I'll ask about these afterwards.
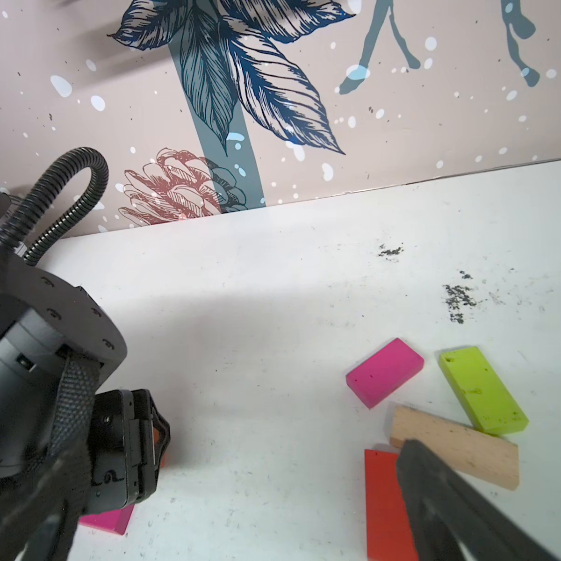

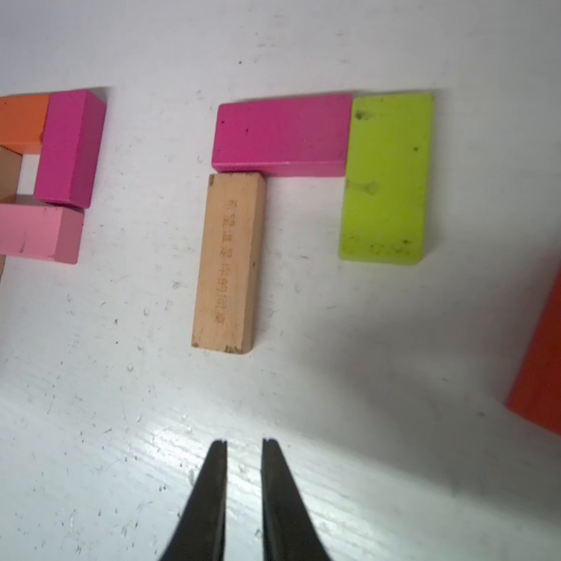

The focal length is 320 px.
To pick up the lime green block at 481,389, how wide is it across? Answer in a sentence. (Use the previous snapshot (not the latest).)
I'd estimate 3.5 centimeters.

